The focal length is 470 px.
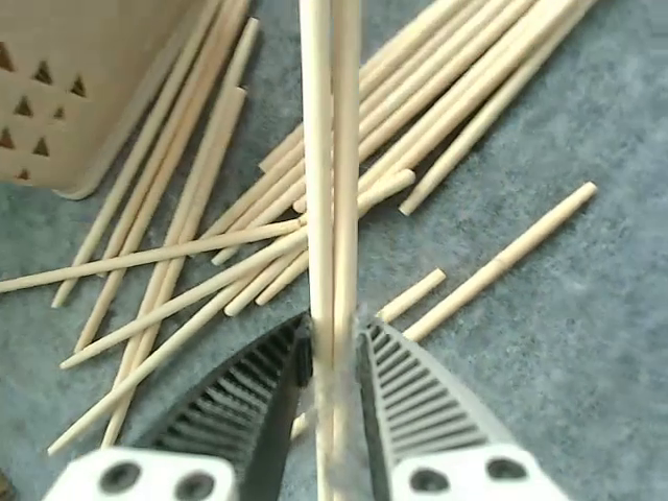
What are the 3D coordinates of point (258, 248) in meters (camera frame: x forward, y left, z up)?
(0.200, 0.032, 0.001)

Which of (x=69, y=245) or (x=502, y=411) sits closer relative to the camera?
(x=502, y=411)

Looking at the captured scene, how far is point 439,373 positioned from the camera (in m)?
0.100

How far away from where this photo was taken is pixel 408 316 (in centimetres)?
18.3

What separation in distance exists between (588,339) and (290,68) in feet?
0.505

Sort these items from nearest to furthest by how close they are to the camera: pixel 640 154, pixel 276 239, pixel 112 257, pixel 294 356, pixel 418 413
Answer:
pixel 418 413, pixel 294 356, pixel 640 154, pixel 276 239, pixel 112 257

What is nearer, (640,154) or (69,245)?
(640,154)

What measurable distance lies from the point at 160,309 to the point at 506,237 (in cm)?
14.8

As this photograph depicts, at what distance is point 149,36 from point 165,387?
0.508 feet

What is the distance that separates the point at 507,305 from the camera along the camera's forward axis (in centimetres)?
17.2

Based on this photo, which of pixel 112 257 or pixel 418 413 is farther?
pixel 112 257

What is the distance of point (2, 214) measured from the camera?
25.1 cm

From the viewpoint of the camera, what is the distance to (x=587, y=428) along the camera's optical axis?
16.4cm

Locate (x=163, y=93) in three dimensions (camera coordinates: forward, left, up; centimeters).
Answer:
(21.2, 7.7, 7.0)

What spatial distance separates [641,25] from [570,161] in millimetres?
49

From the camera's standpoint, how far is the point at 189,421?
0.298ft

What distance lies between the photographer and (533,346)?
0.169m

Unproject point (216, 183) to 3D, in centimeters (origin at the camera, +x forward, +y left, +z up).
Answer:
(20.8, 5.2, 3.0)

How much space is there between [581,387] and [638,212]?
0.206 feet

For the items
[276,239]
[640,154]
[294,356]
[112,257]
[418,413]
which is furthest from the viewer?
[112,257]

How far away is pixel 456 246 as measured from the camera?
177mm

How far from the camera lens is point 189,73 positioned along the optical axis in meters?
0.210

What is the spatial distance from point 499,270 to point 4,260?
24.9 cm
